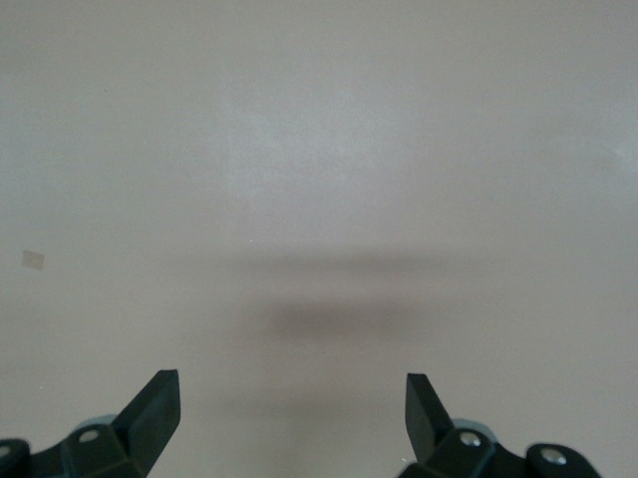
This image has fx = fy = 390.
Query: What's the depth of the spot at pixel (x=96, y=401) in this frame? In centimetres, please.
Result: Approximately 57.2 cm.
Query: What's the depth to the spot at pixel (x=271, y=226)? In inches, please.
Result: Approximately 21.3 in.
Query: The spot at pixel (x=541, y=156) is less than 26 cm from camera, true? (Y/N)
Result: N.
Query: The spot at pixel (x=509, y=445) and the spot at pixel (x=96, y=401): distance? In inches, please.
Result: Approximately 24.8 in.
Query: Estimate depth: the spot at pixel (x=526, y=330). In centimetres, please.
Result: Approximately 56.3 cm.
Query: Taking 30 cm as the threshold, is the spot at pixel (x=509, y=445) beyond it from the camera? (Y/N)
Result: Y.
